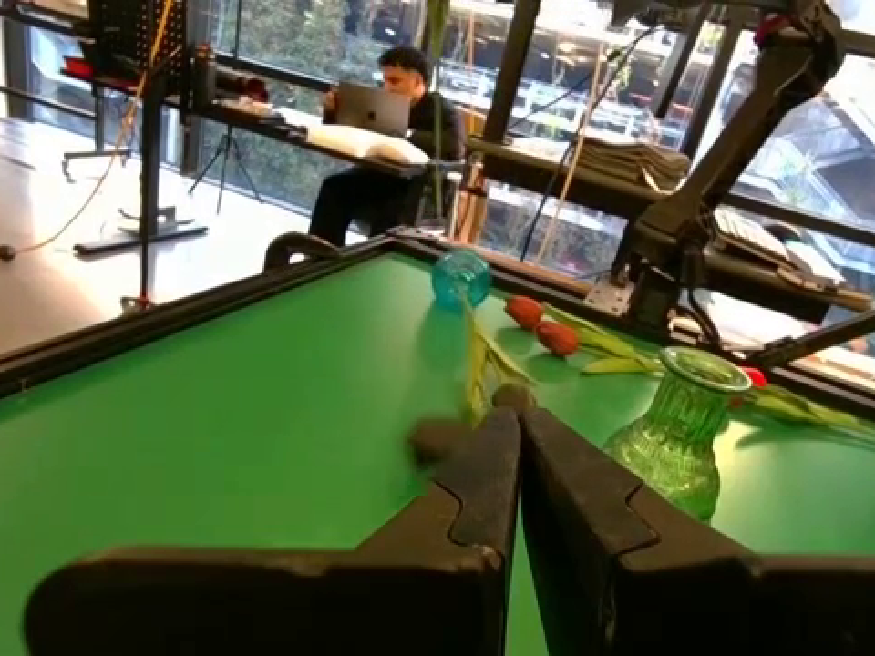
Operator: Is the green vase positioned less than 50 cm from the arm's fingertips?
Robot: Yes
